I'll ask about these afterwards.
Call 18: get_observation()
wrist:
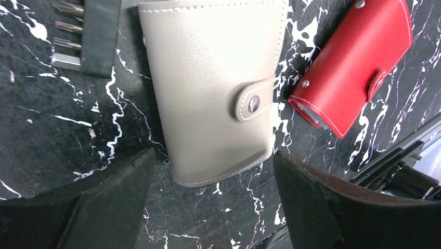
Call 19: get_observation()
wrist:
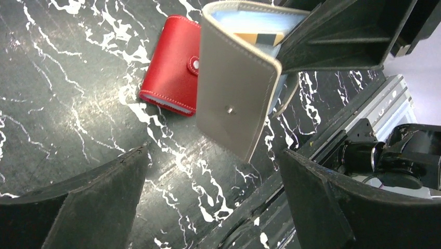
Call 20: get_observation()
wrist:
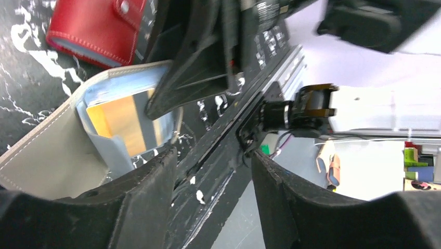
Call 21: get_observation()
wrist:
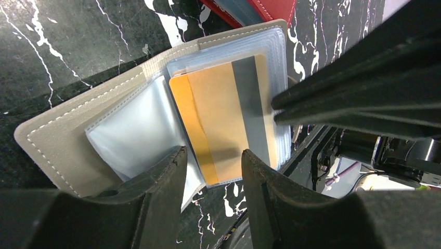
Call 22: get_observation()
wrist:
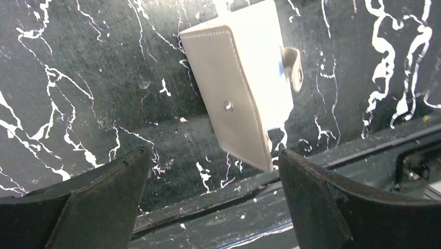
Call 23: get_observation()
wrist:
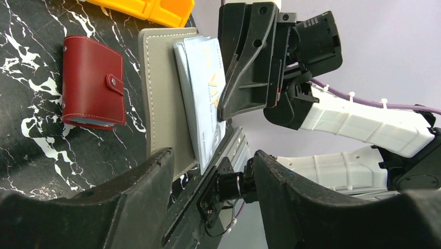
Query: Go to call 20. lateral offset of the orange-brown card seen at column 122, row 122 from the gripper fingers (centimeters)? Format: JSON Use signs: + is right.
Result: {"right_cm": -7.7}
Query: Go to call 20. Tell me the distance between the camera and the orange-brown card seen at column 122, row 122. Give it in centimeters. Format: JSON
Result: {"result_cm": 18.9}
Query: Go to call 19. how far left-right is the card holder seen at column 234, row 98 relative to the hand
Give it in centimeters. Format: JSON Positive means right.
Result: {"right_cm": 1.4}
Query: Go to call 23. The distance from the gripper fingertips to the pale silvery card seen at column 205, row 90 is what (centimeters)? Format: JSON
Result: {"result_cm": 4.2}
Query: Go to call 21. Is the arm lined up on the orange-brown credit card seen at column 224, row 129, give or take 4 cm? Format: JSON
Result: {"result": true}
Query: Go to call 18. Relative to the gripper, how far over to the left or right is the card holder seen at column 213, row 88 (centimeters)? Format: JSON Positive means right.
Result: {"right_cm": 0.1}
